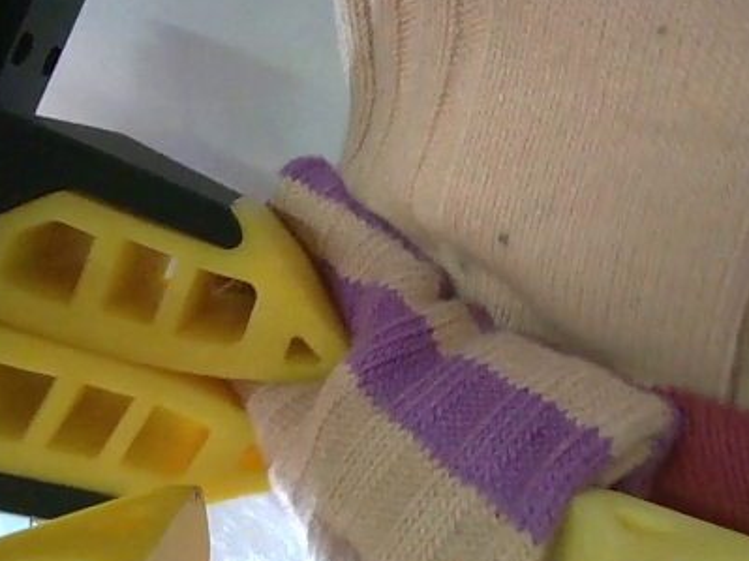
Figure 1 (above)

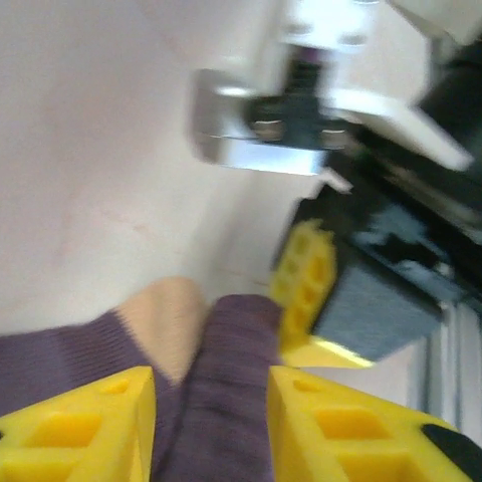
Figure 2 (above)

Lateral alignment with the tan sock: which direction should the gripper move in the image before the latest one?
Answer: right
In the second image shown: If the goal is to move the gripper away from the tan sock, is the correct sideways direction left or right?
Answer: right
